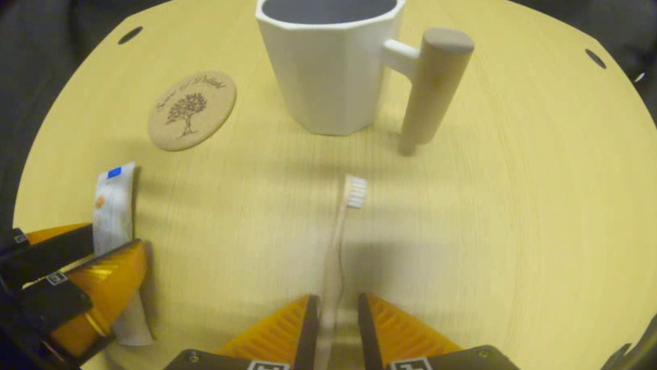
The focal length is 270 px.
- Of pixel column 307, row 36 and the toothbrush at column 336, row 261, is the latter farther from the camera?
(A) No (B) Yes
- (B)
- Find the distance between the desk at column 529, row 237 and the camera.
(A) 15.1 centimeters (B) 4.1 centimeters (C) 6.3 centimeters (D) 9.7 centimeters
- (A)
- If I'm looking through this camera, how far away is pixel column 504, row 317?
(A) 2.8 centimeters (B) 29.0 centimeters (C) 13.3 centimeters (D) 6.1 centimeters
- (C)
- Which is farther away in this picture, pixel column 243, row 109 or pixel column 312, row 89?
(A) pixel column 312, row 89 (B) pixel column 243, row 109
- (B)
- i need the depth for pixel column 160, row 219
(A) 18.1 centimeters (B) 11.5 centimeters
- (A)
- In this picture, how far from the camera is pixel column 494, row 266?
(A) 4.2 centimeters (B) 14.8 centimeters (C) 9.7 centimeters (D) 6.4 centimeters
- (B)
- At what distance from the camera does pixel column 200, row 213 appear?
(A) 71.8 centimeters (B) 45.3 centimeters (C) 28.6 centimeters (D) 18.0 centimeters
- (D)
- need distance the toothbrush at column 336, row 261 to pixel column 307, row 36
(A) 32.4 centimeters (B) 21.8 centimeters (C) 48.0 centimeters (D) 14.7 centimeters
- (D)
